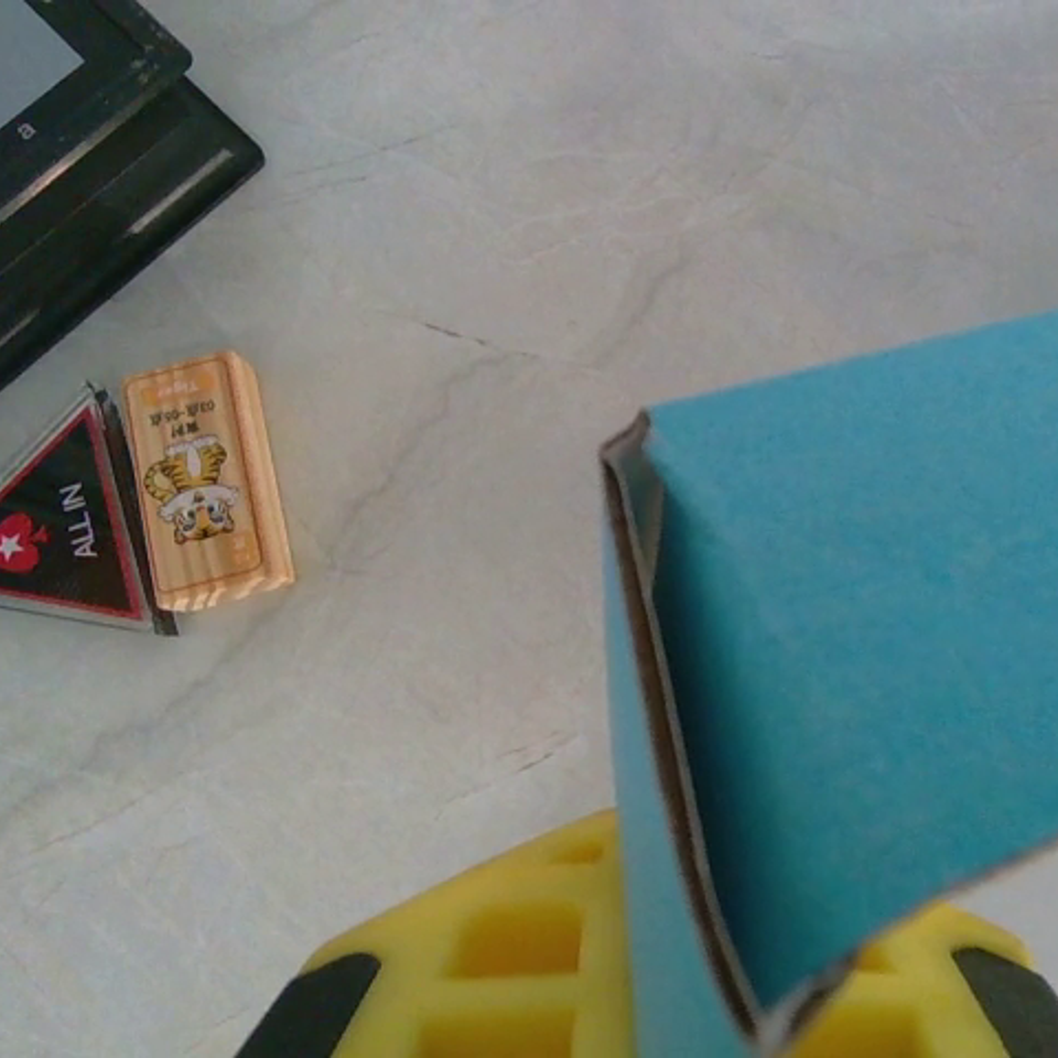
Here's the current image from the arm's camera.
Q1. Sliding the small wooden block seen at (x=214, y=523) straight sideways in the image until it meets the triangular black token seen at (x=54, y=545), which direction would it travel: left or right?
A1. left

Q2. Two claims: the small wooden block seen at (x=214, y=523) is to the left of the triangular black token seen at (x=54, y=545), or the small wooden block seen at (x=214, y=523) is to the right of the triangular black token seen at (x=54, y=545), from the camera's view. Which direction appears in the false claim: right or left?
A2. left

